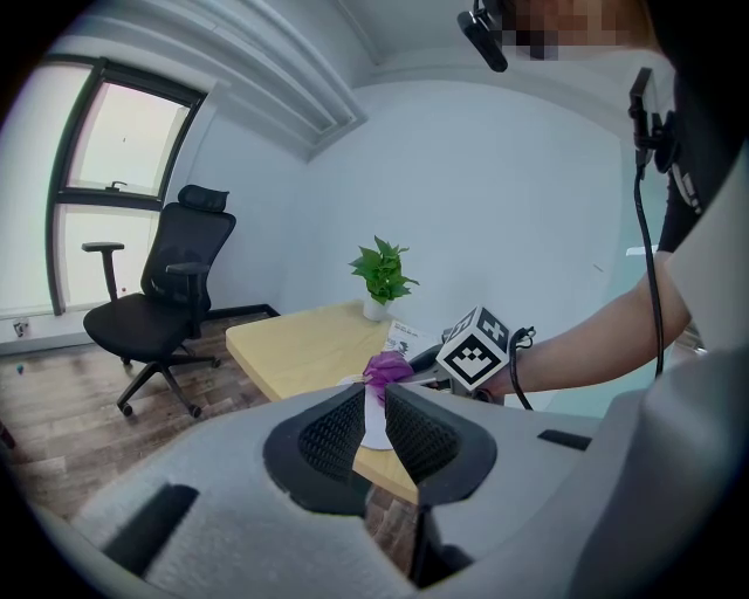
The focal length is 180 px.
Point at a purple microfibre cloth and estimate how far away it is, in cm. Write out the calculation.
Location: (389, 366)
Endpoints: (372, 386), (402, 356)
Span in the image = √((402 − 372)² + (386 − 356)²) = 42 px
Real span ≈ 7.5 cm
Depth = focal length × real span ÷ span in the image = 180 × 7.5 ÷ 42 = 32.1 cm
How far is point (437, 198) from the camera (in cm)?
97.4
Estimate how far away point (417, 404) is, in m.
0.082
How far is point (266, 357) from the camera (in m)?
0.297
